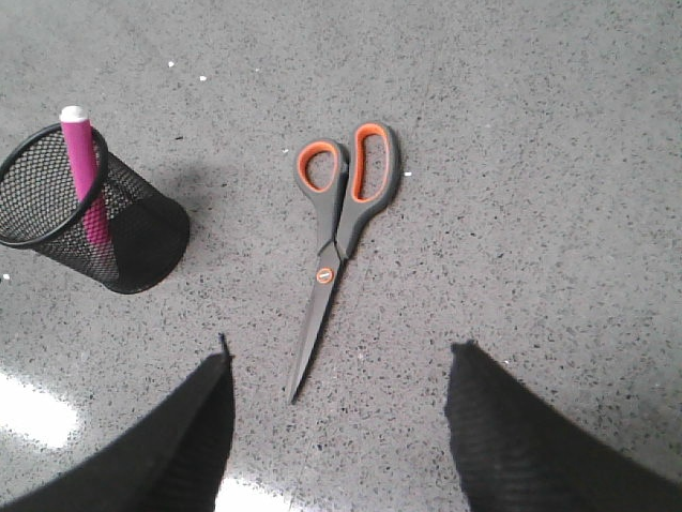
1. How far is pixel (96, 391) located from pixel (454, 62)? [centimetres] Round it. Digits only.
34
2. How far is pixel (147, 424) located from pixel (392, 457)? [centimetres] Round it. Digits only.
23
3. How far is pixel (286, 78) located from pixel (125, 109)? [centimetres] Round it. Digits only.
16
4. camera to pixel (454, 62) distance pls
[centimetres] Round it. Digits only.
38
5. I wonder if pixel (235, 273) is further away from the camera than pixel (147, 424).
Yes.
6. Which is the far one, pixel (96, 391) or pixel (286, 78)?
pixel (286, 78)
